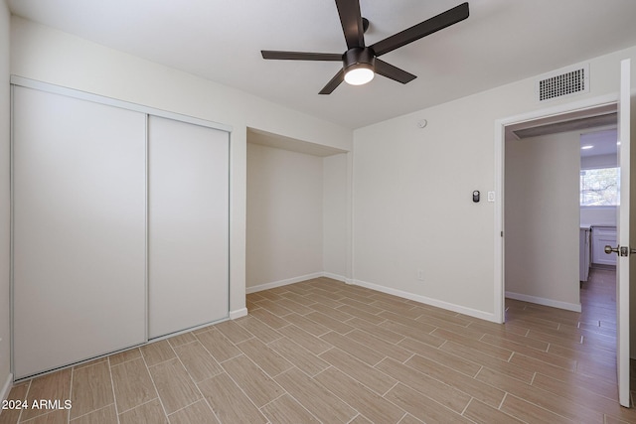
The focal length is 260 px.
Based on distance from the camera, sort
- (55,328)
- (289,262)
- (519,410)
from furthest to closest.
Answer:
1. (289,262)
2. (55,328)
3. (519,410)

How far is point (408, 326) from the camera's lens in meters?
2.78

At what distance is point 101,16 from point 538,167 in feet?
16.1

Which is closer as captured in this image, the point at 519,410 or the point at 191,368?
the point at 519,410

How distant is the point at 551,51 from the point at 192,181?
3.46 metres

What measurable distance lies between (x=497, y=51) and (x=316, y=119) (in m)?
2.22

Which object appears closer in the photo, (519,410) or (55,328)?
(519,410)

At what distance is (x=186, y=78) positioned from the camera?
2.58m

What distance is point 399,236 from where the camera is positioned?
376 cm

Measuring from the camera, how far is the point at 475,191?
9.87ft

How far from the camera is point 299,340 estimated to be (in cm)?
247

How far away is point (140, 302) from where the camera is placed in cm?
233

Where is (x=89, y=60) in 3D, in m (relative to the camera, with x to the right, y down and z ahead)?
(-1.83, -1.22, 2.08)

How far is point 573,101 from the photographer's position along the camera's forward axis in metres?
2.41

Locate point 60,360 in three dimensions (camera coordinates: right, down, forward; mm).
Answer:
(-1975, 1142, 1980)

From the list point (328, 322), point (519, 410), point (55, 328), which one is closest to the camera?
point (519, 410)

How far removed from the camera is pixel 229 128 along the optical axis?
113 inches

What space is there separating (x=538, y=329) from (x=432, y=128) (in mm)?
2542

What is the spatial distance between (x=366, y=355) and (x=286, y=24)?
270 cm

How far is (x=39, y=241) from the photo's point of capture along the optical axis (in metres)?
1.90

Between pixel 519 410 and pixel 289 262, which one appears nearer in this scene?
pixel 519 410

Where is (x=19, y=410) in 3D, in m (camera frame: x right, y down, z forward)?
(-1.84, 1.22, 1.59)

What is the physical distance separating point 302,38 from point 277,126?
1.35 m
